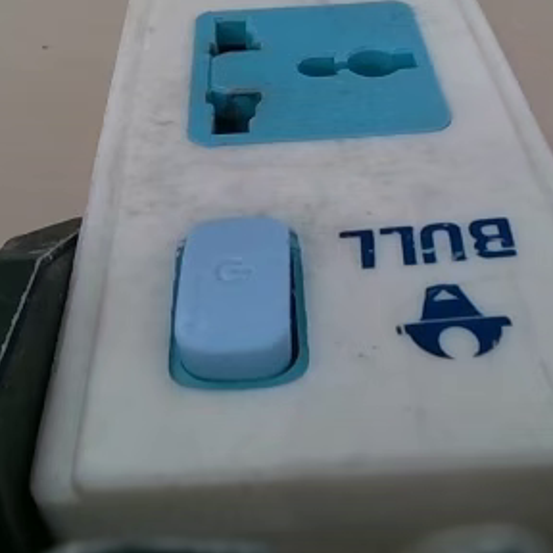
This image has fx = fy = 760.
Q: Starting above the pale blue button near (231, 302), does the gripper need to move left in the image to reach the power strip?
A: no
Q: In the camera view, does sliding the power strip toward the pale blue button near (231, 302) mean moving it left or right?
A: left
